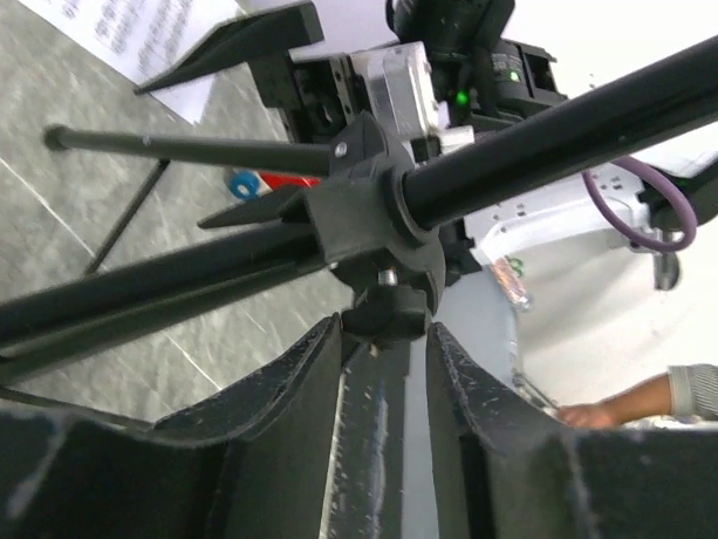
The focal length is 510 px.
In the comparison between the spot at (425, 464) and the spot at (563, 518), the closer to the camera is the spot at (563, 518).
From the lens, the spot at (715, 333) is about 135.2 cm away.
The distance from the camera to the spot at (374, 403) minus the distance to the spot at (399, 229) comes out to 44.6 cm.
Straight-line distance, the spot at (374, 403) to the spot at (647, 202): 37.1 cm.
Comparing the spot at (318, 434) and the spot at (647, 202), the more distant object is the spot at (647, 202).
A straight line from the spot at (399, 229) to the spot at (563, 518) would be 12.0 cm long.
